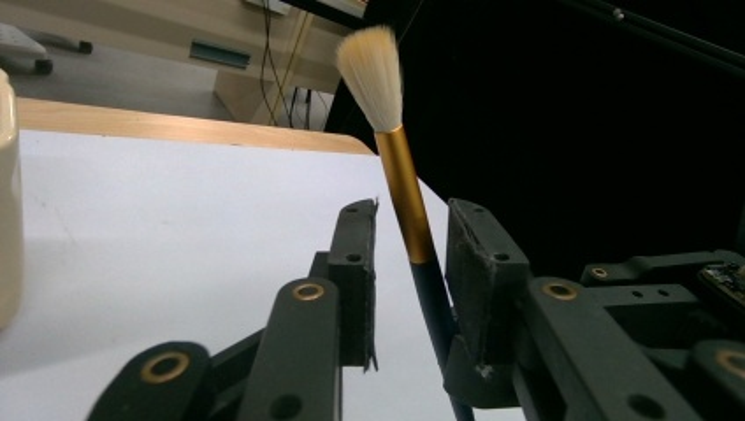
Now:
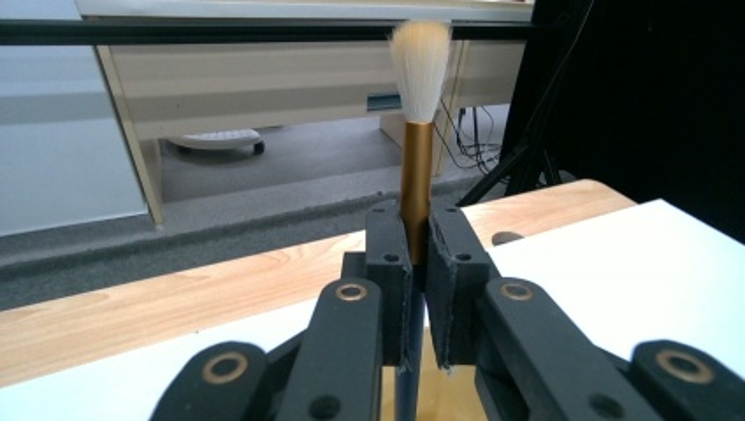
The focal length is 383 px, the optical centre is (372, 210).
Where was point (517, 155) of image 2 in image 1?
hidden
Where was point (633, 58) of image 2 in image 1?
[438, 78]
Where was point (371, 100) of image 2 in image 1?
[195, 47]
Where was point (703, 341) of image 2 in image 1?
hidden
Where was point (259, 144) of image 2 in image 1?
[43, 62]
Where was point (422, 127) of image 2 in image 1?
moved
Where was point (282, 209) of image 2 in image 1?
hidden
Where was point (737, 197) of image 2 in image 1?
[484, 202]
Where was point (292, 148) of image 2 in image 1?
[94, 80]
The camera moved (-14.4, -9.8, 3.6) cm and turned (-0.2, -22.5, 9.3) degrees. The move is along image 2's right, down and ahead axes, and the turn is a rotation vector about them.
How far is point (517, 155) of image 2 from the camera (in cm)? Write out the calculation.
Match in image 1: hidden, so can't triangulate
Estimated depth ≈ 145.4 cm
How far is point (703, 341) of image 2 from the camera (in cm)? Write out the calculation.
Match in image 1: hidden, so can't triangulate
Estimated depth ≈ 32.9 cm
